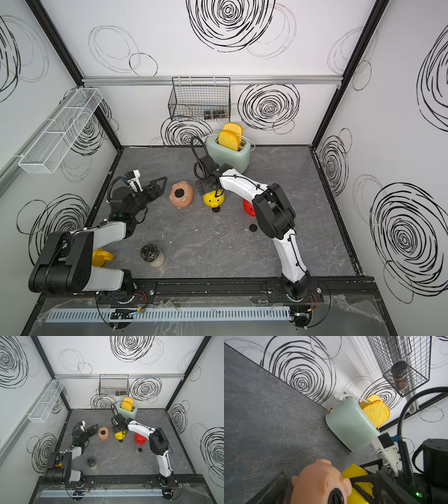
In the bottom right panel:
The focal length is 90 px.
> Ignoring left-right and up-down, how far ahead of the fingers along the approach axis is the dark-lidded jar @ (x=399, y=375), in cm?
25.3 centimetres.
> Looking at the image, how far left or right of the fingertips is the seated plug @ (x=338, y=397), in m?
Right 0.030 metres.
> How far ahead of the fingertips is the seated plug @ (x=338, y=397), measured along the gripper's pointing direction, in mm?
313 millimetres.
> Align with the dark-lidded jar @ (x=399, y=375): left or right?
Right.
